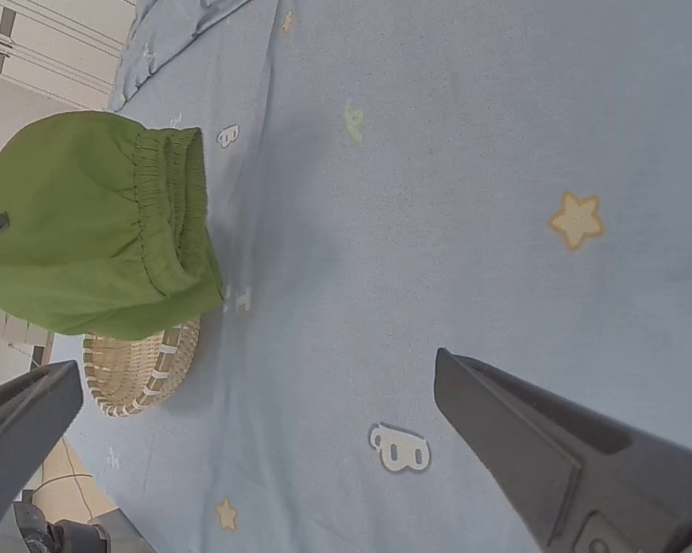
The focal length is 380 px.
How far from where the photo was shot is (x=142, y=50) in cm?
74.8

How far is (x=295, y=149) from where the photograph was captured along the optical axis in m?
0.41

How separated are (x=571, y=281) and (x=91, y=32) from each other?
6.154ft

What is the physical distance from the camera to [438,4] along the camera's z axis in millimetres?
315

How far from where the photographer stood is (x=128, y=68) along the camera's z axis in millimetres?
829

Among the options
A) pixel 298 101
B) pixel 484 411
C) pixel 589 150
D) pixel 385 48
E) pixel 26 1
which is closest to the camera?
pixel 484 411

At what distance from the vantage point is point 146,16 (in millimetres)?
800

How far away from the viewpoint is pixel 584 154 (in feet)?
0.78

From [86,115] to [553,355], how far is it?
0.43 meters

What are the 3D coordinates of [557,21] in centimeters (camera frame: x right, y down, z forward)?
(17.8, -18.3, 24.7)

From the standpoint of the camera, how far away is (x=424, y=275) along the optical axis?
0.997 ft

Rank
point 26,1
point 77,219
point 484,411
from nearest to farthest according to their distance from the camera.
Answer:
1. point 484,411
2. point 77,219
3. point 26,1

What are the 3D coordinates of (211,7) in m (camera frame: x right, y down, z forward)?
(-0.246, -0.525, 0.595)

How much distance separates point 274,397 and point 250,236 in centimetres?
18.1

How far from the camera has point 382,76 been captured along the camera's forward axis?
0.35m

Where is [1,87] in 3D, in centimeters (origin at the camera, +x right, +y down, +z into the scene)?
(-204.0, -104.3, 147.5)

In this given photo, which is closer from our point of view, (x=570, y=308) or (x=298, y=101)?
(x=570, y=308)

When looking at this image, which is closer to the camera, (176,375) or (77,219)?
(77,219)

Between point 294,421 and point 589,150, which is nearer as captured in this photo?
point 589,150

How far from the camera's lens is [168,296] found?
0.32 m

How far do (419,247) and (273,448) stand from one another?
0.23 metres

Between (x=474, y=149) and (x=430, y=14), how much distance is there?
155 mm

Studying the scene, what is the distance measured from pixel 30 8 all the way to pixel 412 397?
1900 millimetres
